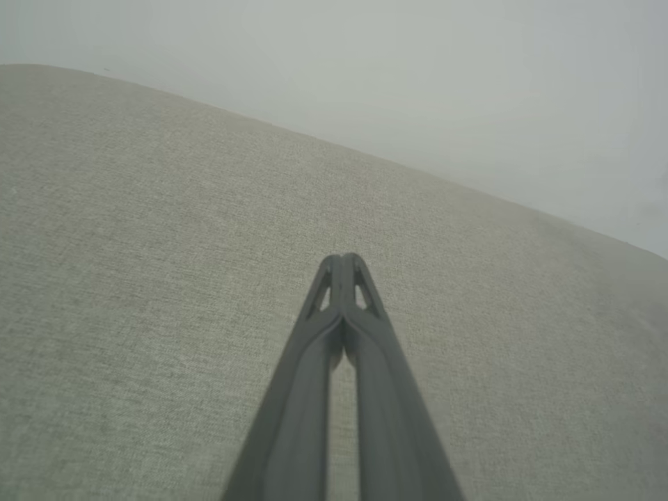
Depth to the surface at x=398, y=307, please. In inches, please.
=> Approx. 10.0 in
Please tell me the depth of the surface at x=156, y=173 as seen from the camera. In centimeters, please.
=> Approx. 29.3 cm
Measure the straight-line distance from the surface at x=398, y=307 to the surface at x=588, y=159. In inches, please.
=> Approx. 25.4 in
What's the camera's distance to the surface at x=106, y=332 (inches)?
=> Approx. 7.3 in
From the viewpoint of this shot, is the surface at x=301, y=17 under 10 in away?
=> No
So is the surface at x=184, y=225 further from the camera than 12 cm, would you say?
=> Yes
